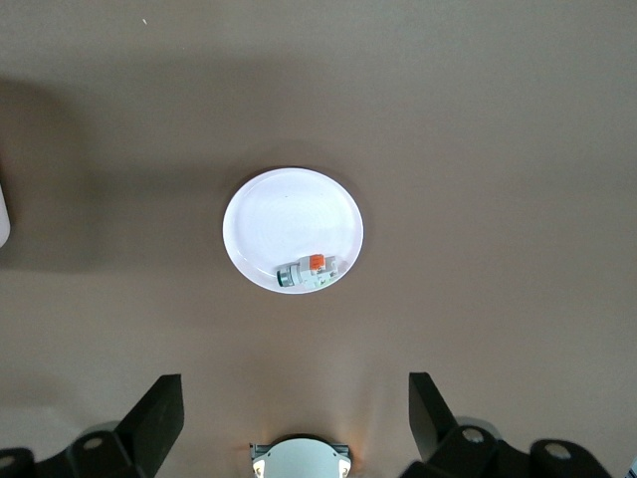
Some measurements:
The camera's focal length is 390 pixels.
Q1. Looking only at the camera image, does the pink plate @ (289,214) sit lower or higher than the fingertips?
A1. higher

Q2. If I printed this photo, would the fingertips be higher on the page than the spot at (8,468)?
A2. yes

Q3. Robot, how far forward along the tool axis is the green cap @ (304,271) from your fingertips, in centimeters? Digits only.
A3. 35.6

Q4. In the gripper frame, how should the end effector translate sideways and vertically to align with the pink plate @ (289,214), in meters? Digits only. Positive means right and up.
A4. -0.028, 0.053

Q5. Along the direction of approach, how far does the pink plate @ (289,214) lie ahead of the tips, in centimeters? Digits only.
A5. 35.7

